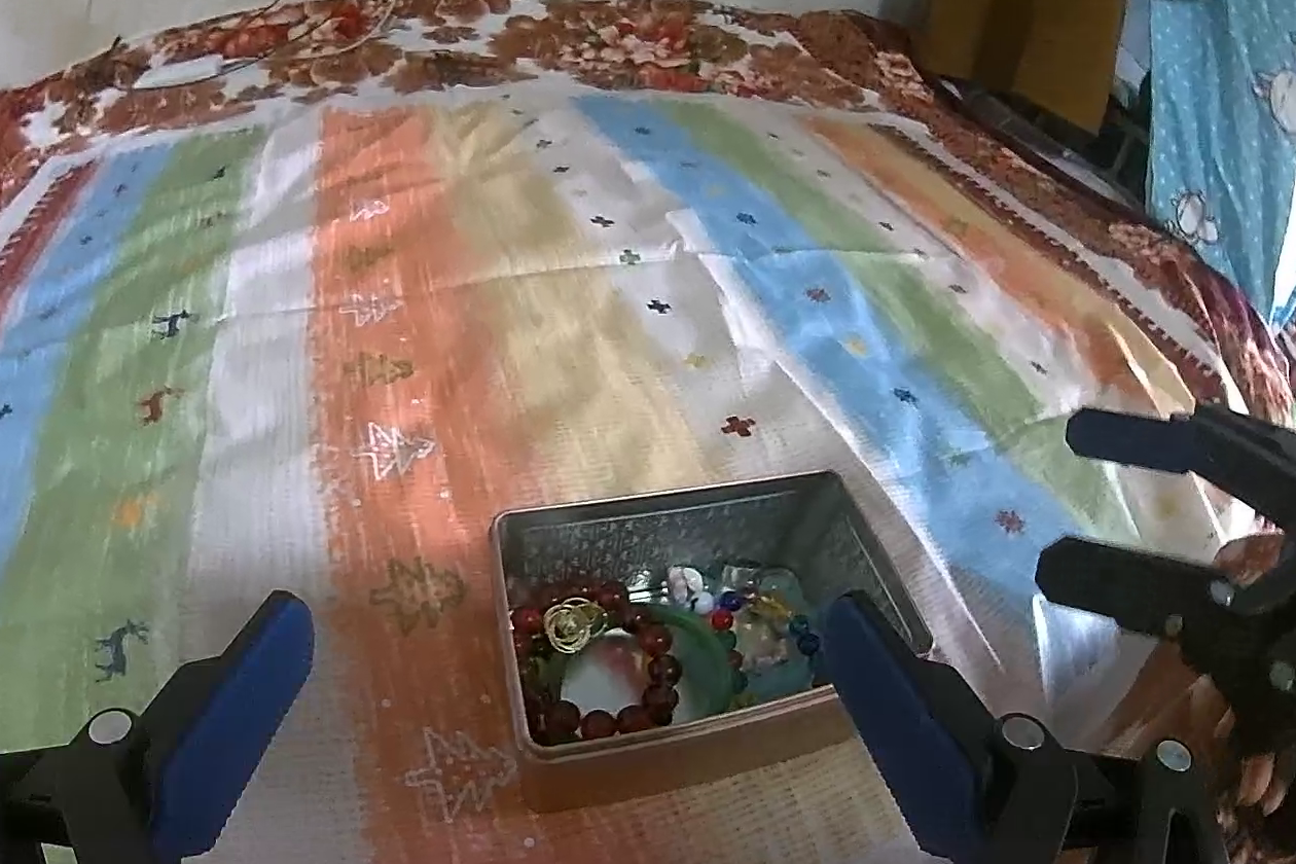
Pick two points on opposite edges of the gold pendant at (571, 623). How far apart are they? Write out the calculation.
Actual span ≈ 2.5 cm
Edge pixels: (548, 641), (598, 604)
Span in the image = sqrt((598 - 548)^2 + (641 - 604)^2) = 62 px
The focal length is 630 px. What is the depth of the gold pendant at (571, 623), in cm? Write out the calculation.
Distance from the camera = focal length * actual span / span in the image = 630 * 2.5 / 62 = 25.4 cm
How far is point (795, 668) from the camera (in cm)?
24.0
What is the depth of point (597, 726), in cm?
21.0
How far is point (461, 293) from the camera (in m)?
0.421
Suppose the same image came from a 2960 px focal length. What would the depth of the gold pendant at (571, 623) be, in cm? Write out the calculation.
Distance from the camera = focal length * actual span / span in the image = 2960 * 2.5 / 62 = 119.4 cm
